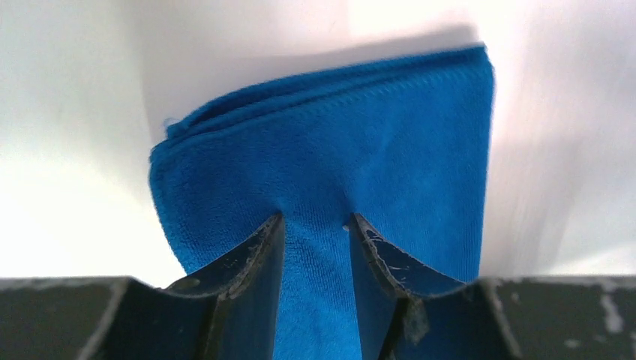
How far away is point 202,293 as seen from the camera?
0.063 metres

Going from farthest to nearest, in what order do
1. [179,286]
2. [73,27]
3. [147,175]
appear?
[147,175] > [73,27] > [179,286]

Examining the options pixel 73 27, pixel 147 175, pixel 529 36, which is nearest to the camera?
pixel 73 27

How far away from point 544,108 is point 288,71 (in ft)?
0.488

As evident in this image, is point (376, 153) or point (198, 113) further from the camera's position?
point (376, 153)

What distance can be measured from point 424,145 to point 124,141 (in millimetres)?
129

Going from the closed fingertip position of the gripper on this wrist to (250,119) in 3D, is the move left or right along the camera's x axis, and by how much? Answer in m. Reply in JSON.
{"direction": "left", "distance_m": 0.026}

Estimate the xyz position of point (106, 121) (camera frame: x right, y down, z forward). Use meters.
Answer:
(-0.080, -0.023, 0.120)

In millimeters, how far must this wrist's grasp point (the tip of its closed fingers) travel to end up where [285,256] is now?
23

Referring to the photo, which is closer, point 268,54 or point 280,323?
point 268,54

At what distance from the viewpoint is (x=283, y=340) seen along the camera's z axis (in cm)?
16.7

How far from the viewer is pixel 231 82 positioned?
0.128 m

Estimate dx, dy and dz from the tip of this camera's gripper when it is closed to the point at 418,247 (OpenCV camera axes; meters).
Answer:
(0.055, 0.018, 0.023)

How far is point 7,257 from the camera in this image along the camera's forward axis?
4.99 inches

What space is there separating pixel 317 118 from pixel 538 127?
0.138m

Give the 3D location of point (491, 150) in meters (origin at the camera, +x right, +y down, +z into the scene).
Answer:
(0.097, -0.017, 0.180)

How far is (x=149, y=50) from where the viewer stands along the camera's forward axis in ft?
0.380

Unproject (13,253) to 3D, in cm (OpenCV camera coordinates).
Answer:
(-12.2, 2.9, 12.7)

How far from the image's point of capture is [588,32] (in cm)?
17.1

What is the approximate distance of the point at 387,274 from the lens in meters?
0.078

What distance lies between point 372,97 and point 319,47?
30 mm

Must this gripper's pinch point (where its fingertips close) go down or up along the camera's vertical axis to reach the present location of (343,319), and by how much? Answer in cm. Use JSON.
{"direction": "down", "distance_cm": 5.6}

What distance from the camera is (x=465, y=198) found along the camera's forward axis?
0.170 metres

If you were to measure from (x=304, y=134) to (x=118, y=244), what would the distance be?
0.093m

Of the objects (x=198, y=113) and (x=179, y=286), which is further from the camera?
(x=198, y=113)

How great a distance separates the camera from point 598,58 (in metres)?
0.179
